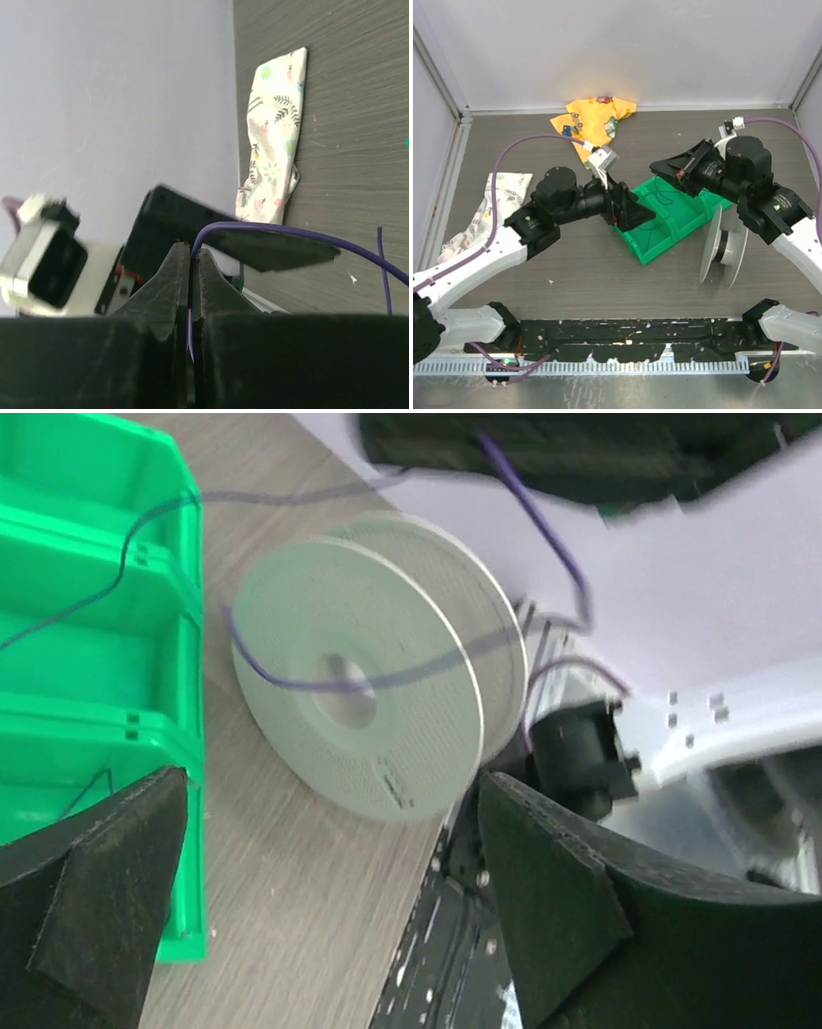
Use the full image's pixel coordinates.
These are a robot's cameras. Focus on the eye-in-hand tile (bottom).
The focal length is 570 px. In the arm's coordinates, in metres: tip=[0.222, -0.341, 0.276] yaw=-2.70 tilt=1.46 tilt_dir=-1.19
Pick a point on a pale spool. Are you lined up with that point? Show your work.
Pale spool: pixel (363, 691)
Going straight down, the gripper lands at: (133, 949)
Gap right in the image ≈ 0.093 m
Gap up in the image ≈ 0.145 m
Image right, in the arm's axes = (cos(yaw), sin(yaw)) = (cos(-2.70), sin(-2.70)) = (-0.904, -0.427)
Image up, in the arm's axes = (-sin(yaw), cos(yaw)) = (0.427, -0.904)
Move = gap right · image right + gap up · image up = 0.093 · (-0.904, -0.427) + 0.145 · (0.427, -0.904) = (-0.022, -0.171) m
Target = tip + move = (0.222, -0.341) + (-0.022, -0.171) = (0.200, -0.512) m
Distance to move = √((-0.022)² + (-0.171)²) = 0.172 m
Lined up (within 0.02 m)? 0.172 ≥ 0.02, so no
